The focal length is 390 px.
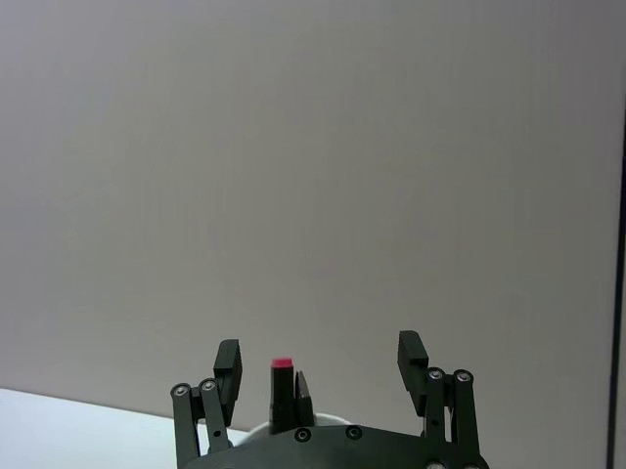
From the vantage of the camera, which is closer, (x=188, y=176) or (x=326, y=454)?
(x=326, y=454)

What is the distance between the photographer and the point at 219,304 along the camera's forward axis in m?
0.380

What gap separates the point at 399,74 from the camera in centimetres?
26.7

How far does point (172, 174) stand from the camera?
1.172 feet

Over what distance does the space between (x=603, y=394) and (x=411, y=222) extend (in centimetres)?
18.4

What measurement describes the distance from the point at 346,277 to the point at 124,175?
0.240 m

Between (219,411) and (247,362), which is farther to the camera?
(247,362)

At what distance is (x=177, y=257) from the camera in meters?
0.383

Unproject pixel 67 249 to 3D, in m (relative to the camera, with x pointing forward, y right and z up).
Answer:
(0.436, -0.278, -0.017)

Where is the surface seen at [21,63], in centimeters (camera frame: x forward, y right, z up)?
(38.5, -29.2, 17.2)

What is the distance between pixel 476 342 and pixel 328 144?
0.632 feet

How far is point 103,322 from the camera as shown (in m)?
0.449

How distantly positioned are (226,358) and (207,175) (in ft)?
0.743

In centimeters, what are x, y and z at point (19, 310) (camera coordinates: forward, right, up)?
(50.0, -38.2, -9.9)

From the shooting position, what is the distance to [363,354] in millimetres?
338

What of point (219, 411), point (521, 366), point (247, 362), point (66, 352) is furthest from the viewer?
point (66, 352)

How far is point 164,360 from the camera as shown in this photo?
42.9 cm

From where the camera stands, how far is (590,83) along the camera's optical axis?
0.230 metres

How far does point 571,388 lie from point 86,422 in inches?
19.67

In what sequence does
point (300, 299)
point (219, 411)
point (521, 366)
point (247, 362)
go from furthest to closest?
point (247, 362), point (300, 299), point (521, 366), point (219, 411)

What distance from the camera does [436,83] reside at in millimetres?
260

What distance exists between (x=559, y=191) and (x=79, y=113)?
42.1cm

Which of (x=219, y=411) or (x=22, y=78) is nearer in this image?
(x=219, y=411)
